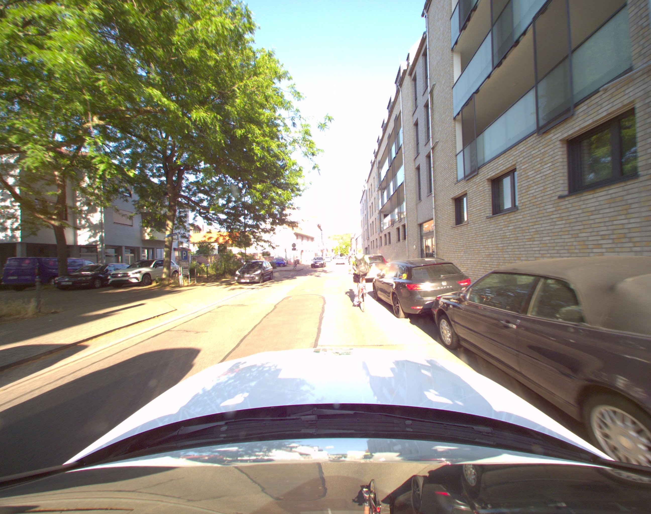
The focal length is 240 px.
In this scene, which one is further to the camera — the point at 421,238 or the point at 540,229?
the point at 421,238

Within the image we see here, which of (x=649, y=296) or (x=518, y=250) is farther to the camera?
(x=518, y=250)

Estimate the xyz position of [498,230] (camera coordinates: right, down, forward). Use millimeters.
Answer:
(5215, -756, 7559)

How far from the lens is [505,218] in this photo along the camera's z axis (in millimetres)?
7201

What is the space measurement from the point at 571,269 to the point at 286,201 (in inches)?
465

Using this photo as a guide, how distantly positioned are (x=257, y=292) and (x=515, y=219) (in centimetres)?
1034

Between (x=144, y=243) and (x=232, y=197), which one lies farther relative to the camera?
(x=144, y=243)

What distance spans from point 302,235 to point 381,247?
29.9m

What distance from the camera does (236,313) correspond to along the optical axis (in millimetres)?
7125

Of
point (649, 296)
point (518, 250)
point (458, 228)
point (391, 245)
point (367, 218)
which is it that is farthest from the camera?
point (367, 218)

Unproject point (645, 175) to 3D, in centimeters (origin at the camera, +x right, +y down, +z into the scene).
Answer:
(504, -127, 389)

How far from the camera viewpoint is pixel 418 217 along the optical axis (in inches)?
617

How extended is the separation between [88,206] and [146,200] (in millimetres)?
4153

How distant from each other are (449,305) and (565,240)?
378 centimetres

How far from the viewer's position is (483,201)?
8306 mm

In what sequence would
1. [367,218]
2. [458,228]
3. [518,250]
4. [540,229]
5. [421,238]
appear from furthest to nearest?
[367,218]
[421,238]
[458,228]
[518,250]
[540,229]

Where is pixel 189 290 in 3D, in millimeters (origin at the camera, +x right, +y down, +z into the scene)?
(-7101, 1721, 12311)

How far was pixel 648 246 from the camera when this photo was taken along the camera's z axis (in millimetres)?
3882

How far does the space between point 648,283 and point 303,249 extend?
56.4 metres

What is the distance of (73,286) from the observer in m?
13.6

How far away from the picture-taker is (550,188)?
5670 millimetres

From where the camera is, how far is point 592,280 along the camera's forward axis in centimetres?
195

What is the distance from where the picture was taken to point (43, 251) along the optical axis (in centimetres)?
1980
